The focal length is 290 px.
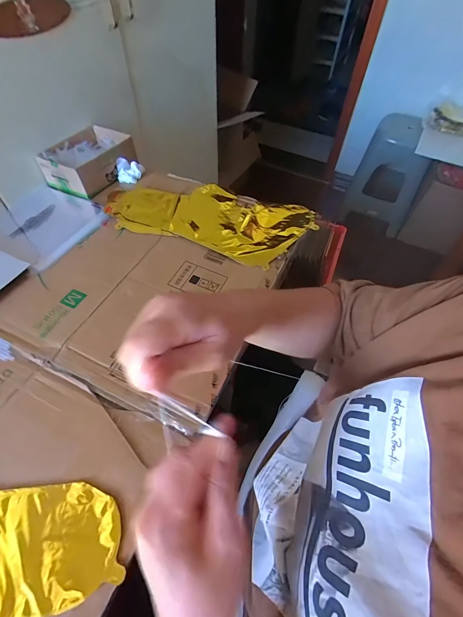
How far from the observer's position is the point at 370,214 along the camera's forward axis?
6.742 feet

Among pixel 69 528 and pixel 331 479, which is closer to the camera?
pixel 331 479

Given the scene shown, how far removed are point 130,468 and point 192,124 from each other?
1.598 metres

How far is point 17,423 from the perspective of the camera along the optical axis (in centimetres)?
38.4

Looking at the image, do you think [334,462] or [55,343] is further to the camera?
[55,343]

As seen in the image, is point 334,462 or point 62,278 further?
point 62,278

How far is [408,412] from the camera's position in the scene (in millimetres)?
226

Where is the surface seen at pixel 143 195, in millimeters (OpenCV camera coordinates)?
(-199, -254, 665)

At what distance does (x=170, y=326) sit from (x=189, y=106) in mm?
1574

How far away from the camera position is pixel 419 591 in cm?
16.9

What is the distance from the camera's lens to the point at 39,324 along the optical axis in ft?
1.554

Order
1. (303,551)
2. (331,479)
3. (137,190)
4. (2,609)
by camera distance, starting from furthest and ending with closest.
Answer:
(137,190) > (2,609) > (331,479) > (303,551)

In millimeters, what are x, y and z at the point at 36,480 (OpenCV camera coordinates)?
(-228, 201, 346)

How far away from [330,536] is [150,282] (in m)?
0.443

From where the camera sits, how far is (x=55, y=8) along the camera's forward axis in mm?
589

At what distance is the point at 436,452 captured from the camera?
0.657 feet

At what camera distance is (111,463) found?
0.361m

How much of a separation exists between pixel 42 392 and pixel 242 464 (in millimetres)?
427

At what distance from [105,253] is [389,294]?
0.494m

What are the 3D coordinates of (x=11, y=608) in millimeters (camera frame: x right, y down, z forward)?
(-214, 292, 287)

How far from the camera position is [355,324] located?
32.0 cm

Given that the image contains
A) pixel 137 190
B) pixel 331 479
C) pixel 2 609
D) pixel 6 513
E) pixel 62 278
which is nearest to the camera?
pixel 331 479

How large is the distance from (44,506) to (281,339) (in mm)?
326
